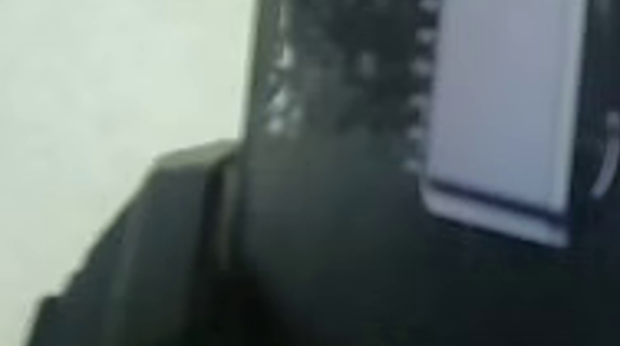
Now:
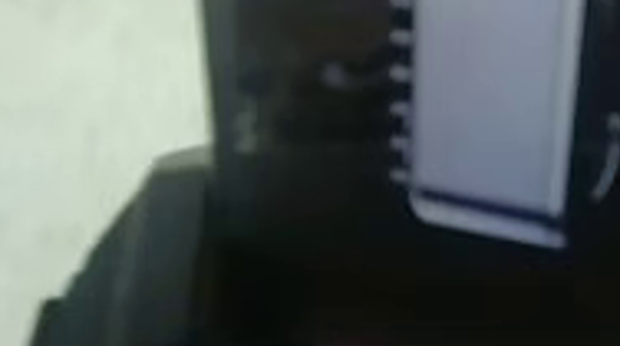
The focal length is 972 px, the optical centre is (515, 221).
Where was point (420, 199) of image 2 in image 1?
moved
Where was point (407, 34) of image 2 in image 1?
moved
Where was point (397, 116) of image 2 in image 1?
moved
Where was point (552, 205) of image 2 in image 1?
moved
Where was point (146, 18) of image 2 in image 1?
out of view
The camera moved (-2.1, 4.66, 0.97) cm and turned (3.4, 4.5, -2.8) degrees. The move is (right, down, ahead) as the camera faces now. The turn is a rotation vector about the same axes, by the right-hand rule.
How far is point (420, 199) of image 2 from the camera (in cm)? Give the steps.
Same point in image 1: it moved, so can't triangulate
Estimated depth: about 8.6 cm
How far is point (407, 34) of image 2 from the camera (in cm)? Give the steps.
Same point in image 1: it moved, so can't triangulate
Estimated depth: about 8.0 cm
